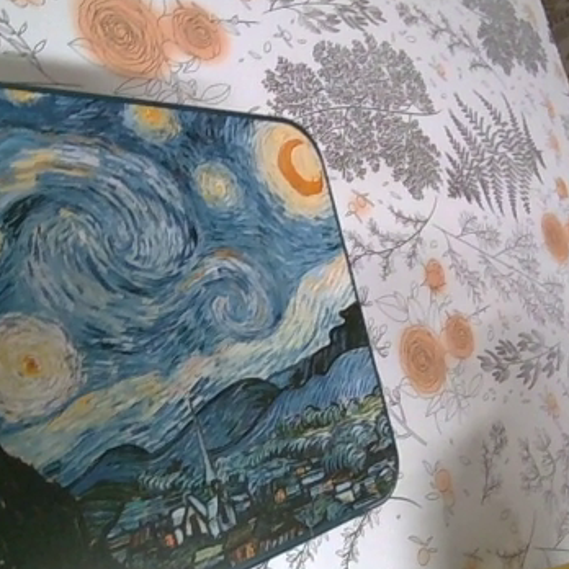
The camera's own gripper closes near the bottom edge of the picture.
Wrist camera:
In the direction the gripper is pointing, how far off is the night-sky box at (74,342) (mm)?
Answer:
60 mm
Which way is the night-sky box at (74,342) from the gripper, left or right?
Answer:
left
